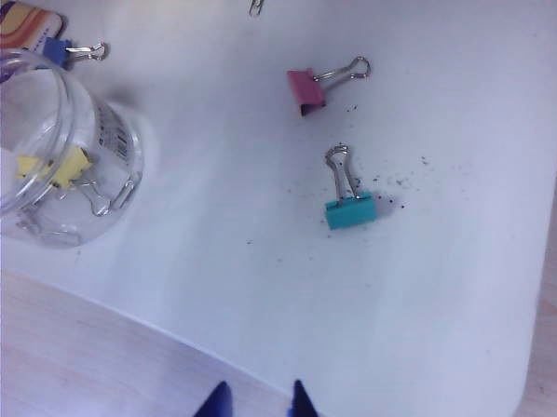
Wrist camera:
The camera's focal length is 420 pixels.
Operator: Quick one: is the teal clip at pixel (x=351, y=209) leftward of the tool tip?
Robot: no
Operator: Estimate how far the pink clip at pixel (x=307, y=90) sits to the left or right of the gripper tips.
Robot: 7 millimeters right
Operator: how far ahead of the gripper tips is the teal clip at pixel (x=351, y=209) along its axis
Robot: approx. 131 millimeters
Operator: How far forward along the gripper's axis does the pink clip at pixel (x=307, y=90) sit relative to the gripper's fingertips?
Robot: approx. 195 millimeters
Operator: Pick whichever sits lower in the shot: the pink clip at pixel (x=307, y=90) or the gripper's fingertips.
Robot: the gripper's fingertips
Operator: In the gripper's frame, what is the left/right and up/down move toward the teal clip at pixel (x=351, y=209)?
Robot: 31 millimeters right, then 29 millimeters down
